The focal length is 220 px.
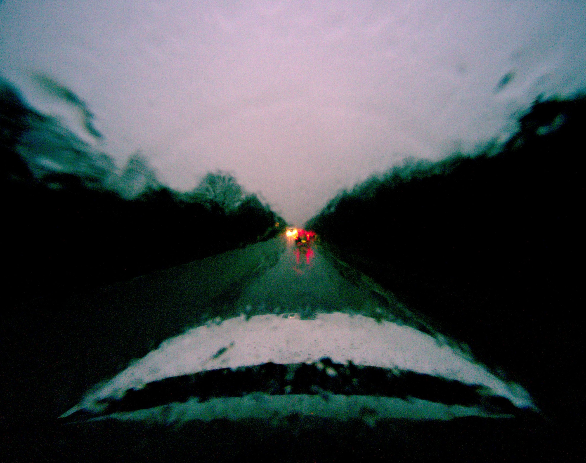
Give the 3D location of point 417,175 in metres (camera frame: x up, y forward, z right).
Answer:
(3.80, 15.38, 8.48)

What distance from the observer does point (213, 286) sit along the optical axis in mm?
6379

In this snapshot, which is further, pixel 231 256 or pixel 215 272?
pixel 231 256

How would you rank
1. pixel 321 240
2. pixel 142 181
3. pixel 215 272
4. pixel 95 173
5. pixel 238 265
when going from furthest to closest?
pixel 321 240 > pixel 142 181 > pixel 95 173 > pixel 238 265 > pixel 215 272

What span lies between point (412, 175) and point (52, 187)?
20.7 m

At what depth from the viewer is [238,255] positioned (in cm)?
1426

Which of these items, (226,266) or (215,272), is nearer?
(215,272)

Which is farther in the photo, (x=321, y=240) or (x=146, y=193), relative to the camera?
(x=321, y=240)

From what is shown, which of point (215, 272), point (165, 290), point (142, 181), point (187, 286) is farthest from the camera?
point (142, 181)

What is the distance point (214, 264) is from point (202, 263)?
64 centimetres

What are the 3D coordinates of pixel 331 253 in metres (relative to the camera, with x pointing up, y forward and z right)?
(-1.55, 14.62, 2.32)

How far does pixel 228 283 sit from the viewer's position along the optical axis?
6685mm

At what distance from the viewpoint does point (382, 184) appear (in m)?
25.8

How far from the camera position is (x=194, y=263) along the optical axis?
1116cm

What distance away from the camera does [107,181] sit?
12106mm

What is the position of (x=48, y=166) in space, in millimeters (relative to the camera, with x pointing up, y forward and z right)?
(3012, 10454, -11860)

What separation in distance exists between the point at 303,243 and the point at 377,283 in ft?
55.8

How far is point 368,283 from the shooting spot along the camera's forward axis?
6.50 meters

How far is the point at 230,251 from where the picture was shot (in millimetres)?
18028

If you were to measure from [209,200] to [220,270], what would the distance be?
2158 cm

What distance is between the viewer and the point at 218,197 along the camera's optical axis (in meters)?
34.8

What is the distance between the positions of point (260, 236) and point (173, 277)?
27.2 meters

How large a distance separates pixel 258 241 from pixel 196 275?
87.5ft
